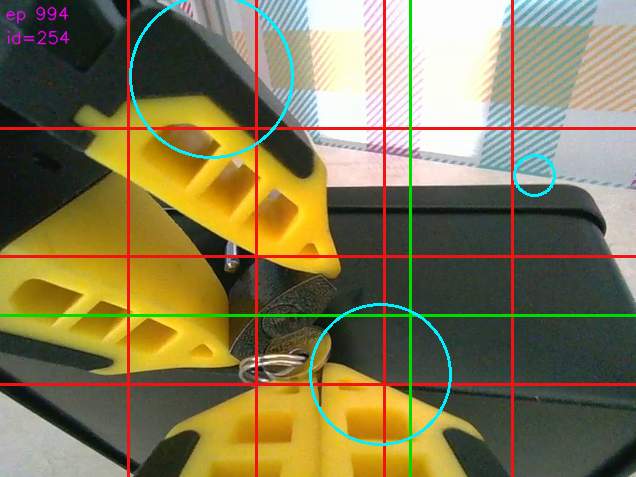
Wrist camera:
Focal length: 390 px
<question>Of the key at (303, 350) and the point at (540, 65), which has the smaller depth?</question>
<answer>The key at (303, 350) sits closer.</answer>
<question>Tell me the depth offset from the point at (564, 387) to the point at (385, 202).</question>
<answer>By about 5.4 centimeters.</answer>
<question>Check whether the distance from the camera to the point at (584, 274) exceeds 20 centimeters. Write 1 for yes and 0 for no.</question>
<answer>0</answer>
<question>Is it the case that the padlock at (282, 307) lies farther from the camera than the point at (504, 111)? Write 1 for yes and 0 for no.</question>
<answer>0</answer>
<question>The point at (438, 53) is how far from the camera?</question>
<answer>Looks like 50.0 centimeters.</answer>
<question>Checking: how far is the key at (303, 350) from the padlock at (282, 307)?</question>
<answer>It comes to 1.1 centimeters.</answer>
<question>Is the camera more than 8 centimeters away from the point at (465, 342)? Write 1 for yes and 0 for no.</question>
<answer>1</answer>
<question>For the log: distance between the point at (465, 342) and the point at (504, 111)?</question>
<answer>47.2 centimeters or so.</answer>
